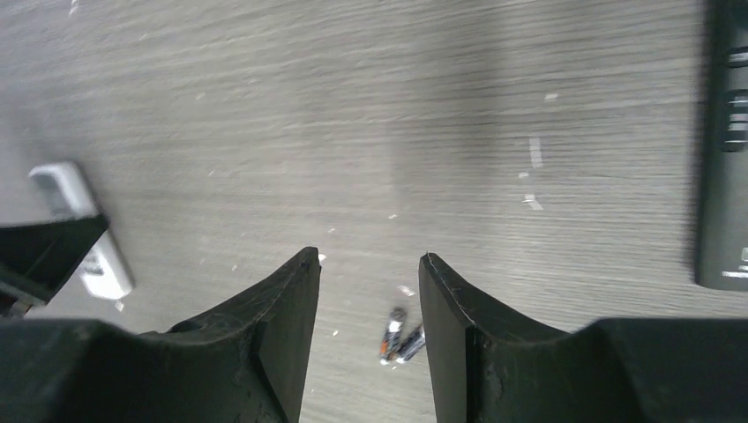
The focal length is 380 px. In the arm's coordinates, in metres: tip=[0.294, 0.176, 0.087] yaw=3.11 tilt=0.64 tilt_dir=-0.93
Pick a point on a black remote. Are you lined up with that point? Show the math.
Black remote: pixel (723, 207)
Spot straight below the gripper: (427, 197)
Offset right in the image ~ 0.124 m
Offset up in the image ~ 0.019 m, ignoring height (the point only appears below the landing spot because of the viewpoint)
Image right, in the arm's axes = (cos(yaw), sin(yaw)) = (cos(3.11), sin(3.11)) = (-1.000, 0.032)
Image up, in the arm's axes = (-sin(yaw), cos(yaw)) = (-0.032, -1.000)
Move = offset right * image right + offset up * image up = 0.124 * (-1.000, 0.032) + 0.019 * (-0.032, -1.000) = (-0.125, -0.015) m
New position = tip + move = (0.294, 0.176) + (-0.125, -0.015) = (0.169, 0.161) m
Length of the move = sqrt((-0.125)**2 + (-0.015)**2) = 0.126 m
Lined up (within 0.02 m)? 0.126 >= 0.02, so no
